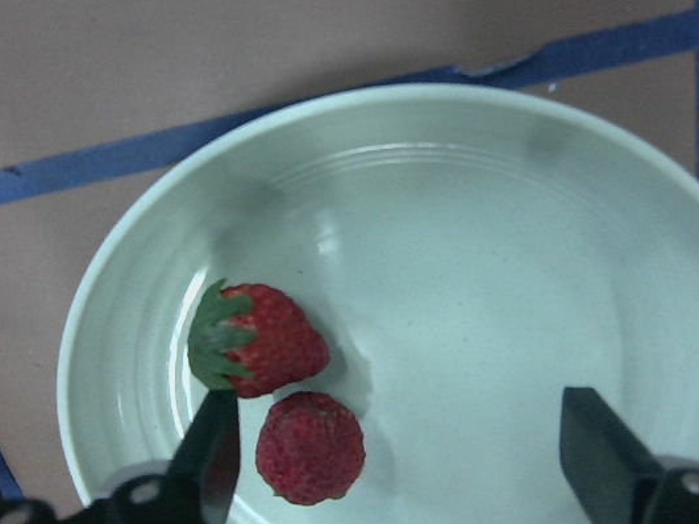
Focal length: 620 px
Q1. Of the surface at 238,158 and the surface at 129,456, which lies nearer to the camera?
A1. the surface at 238,158

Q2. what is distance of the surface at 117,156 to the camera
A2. ~0.169 meters

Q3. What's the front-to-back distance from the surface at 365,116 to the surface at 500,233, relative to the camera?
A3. ~0.024 meters

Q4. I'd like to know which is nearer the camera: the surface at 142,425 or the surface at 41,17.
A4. the surface at 41,17

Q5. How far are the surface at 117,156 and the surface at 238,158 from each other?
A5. ~0.045 meters

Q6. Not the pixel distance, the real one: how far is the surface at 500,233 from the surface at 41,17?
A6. ~0.131 meters

